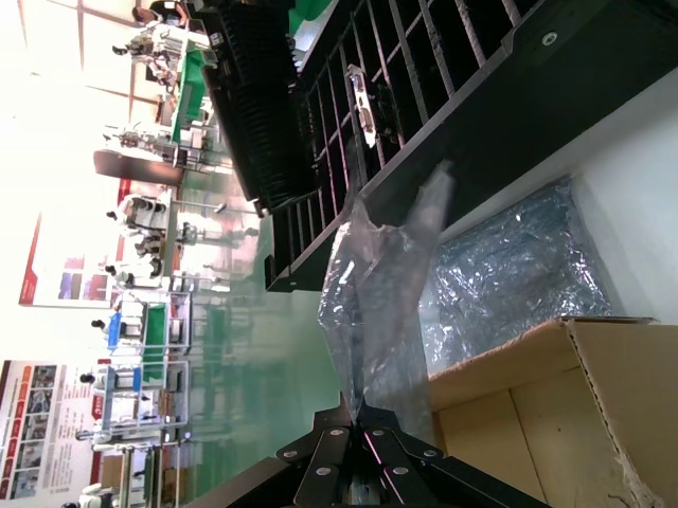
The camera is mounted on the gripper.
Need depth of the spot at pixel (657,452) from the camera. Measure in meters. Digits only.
0.207
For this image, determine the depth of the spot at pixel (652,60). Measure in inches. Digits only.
12.9
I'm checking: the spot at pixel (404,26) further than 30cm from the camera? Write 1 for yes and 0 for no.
1
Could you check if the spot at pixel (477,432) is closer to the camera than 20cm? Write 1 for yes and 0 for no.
0
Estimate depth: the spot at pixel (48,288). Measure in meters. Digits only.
6.808
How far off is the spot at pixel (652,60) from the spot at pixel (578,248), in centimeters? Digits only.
16.3
